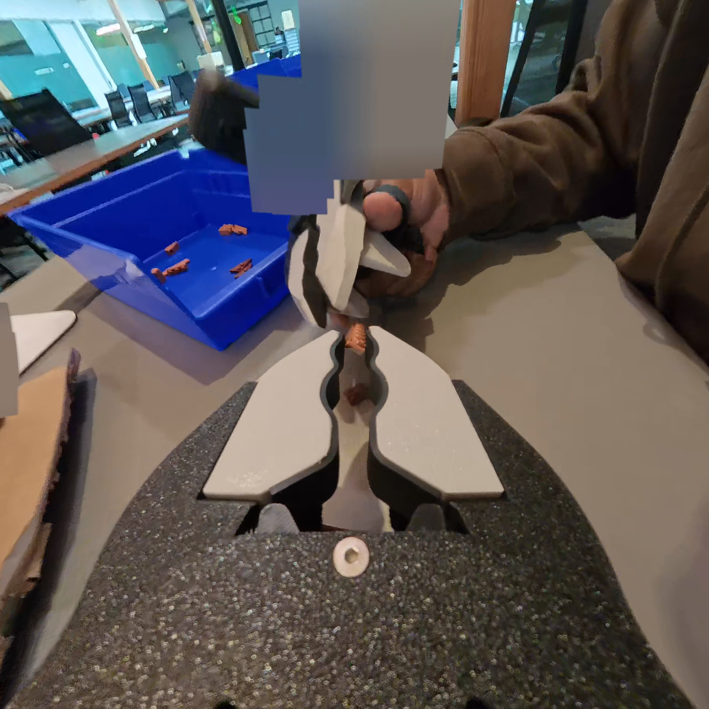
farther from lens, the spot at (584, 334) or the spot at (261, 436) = The spot at (584, 334)
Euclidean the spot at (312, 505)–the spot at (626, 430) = 19 cm
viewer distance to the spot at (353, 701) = 4 cm
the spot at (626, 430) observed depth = 17 cm
